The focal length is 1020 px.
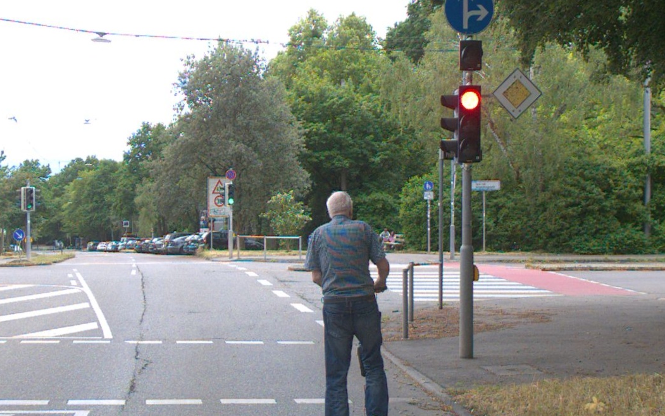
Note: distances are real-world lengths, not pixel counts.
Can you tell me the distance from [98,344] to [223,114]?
38467mm

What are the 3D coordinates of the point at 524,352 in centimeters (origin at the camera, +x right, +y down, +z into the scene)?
(234, 169, 1257)

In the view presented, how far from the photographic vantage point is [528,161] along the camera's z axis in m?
46.1

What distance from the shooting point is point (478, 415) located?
8.46 meters

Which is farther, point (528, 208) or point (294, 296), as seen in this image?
point (528, 208)

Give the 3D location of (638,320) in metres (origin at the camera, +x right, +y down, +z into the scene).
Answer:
(4.80, 1.69, 16.28)

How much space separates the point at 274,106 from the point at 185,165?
583cm

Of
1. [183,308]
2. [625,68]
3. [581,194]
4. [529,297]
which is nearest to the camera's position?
[183,308]

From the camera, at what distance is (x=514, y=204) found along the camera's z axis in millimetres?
43937

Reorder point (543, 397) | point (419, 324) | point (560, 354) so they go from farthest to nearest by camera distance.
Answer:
1. point (419, 324)
2. point (560, 354)
3. point (543, 397)

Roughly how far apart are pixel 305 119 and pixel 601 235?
24.0 m

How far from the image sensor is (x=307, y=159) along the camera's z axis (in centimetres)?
6150

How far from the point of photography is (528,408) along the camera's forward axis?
25.8 ft

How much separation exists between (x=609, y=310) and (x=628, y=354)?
6.38 meters

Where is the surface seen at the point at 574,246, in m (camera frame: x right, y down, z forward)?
(10.05, 1.54, 42.92)

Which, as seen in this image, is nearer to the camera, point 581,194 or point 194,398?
point 194,398

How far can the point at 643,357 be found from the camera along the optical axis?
38.7 feet

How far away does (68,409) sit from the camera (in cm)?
879

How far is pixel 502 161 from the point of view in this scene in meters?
44.5

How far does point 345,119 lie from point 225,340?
46696 millimetres

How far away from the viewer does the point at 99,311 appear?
18261mm

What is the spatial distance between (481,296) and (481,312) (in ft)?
15.3

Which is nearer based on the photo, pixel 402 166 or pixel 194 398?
pixel 194 398
